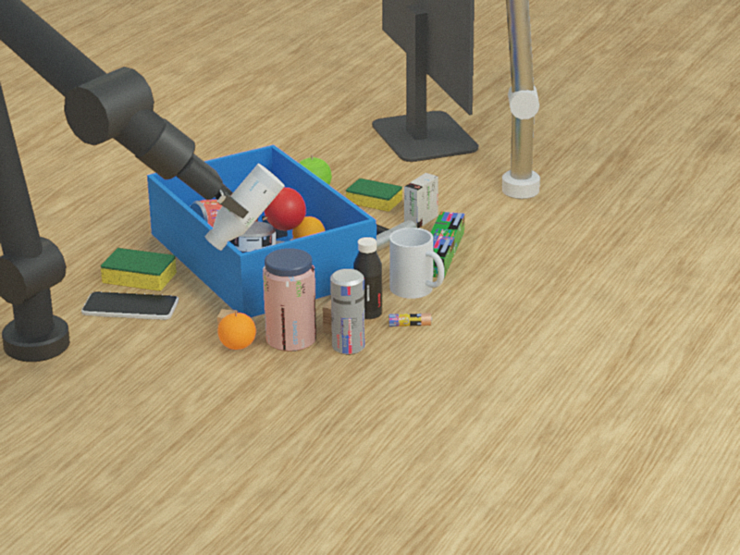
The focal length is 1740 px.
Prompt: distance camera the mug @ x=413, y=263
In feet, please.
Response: ~9.7 ft

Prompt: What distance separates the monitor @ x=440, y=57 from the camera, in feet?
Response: ~11.2 ft

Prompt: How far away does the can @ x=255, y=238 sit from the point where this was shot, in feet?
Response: ~9.9 ft

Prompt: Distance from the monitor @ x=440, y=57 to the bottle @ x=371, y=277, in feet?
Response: ~2.3 ft

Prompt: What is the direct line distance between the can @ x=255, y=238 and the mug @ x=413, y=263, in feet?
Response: ~0.9 ft

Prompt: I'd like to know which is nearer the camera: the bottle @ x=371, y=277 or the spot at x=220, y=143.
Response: the bottle @ x=371, y=277

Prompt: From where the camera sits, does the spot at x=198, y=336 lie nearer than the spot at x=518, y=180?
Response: yes

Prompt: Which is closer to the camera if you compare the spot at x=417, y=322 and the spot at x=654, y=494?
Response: the spot at x=654, y=494

